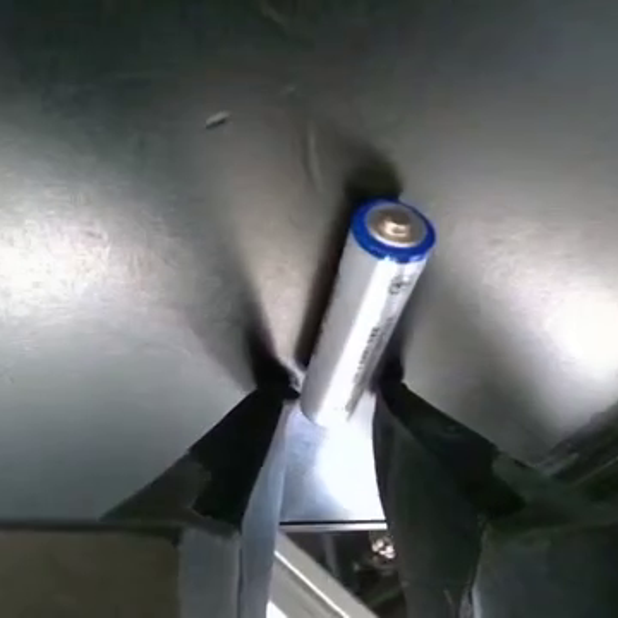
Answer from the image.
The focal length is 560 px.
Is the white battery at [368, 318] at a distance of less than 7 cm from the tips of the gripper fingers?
Yes.

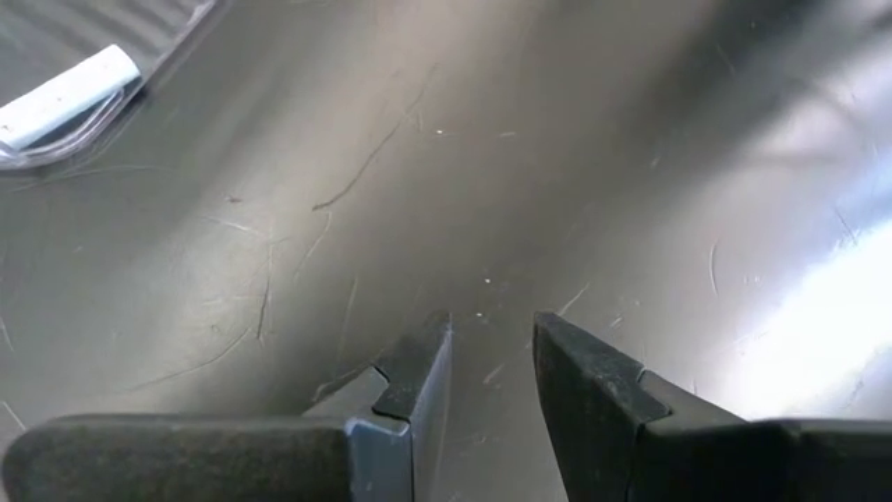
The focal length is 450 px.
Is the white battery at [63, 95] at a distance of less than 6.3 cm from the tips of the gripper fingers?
No.

